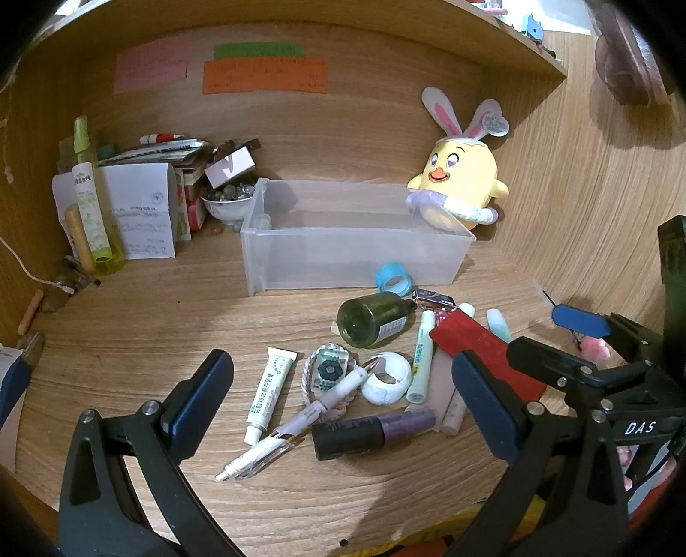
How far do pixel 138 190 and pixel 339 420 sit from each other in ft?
1.043

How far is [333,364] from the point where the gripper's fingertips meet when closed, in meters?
0.078

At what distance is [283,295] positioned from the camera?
0.891ft

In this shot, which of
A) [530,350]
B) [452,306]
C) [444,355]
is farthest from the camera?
[452,306]

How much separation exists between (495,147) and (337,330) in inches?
17.90

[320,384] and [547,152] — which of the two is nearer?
[320,384]

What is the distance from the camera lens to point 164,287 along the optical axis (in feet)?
0.830

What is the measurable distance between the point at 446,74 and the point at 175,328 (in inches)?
23.91

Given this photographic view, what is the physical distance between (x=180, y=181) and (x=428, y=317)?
13.48 inches

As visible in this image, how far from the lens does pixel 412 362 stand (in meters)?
0.221

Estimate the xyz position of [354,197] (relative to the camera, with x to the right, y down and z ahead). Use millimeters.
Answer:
(16, -124, 390)

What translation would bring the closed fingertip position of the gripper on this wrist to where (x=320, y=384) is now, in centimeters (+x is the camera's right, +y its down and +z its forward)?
(-1.8, 4.7, 6.1)

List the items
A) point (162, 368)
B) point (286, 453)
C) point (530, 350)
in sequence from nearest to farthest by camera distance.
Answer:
point (530, 350) < point (286, 453) < point (162, 368)

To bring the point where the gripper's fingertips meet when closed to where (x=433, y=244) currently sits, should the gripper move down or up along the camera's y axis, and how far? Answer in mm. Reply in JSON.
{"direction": "up", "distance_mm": 73}

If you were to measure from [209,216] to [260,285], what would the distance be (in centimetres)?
22.4

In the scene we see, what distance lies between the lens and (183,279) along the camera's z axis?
26.9cm

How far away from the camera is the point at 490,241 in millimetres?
460

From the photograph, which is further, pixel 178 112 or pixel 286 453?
pixel 178 112

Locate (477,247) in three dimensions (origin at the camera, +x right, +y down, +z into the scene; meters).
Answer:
(0.238, -0.055, 0.427)

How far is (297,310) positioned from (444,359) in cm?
14.9

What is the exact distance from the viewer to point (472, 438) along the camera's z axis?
0.161 m

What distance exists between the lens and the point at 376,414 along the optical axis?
0.178 meters

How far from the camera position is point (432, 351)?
22.8 centimetres

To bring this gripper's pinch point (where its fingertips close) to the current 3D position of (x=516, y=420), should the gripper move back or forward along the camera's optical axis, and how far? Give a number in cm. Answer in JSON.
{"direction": "back", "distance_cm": 7.3}

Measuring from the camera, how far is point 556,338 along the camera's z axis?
25.7cm

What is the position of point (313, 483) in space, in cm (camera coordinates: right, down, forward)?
(-1.9, 13.0, 13.0)

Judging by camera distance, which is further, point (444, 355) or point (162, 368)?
point (444, 355)
